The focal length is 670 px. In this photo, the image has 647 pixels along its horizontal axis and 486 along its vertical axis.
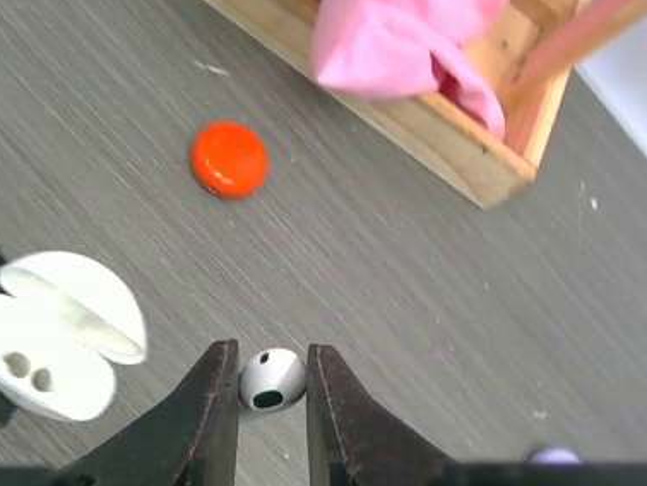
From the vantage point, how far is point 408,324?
468 mm

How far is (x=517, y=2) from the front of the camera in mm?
632

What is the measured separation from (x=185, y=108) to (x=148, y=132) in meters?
0.034

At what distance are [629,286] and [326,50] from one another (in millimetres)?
357

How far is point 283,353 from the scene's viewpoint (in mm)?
143

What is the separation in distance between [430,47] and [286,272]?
181mm

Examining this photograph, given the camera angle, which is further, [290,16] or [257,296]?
[290,16]

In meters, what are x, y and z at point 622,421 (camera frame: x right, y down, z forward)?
(0.234, 0.141, 0.535)

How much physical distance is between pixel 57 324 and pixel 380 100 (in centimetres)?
34.7

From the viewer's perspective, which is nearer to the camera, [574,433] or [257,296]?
[257,296]

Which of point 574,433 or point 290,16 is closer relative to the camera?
point 290,16

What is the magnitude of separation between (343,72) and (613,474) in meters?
0.412

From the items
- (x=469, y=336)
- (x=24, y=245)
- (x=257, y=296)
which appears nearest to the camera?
(x=24, y=245)

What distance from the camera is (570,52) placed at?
517mm

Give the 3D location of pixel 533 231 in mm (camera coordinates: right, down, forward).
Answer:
(170, -8, 559)

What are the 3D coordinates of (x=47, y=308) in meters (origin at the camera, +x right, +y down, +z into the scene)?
(-0.078, 0.018, 0.184)

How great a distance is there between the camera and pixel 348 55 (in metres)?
0.427

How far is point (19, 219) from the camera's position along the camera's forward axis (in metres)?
0.367

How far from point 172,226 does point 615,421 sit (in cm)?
37.5

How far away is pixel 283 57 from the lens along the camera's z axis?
0.493 m

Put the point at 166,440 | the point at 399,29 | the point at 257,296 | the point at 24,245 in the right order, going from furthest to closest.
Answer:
the point at 399,29 > the point at 257,296 > the point at 24,245 > the point at 166,440

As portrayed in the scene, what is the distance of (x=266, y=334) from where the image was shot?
1.361ft

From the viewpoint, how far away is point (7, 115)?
1.257 ft
